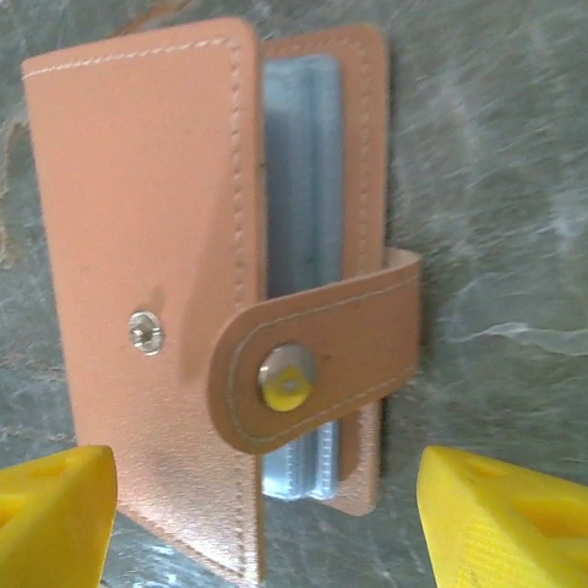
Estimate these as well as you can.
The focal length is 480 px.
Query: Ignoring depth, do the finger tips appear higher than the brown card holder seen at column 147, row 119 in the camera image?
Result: no
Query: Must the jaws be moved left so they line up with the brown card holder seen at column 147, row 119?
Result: yes
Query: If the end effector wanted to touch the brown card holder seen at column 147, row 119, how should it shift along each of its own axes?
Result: left: 2.1 cm; up: 6.3 cm; forward: 1.9 cm
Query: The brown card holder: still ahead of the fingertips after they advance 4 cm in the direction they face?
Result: no
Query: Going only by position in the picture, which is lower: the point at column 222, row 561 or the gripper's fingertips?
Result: the point at column 222, row 561
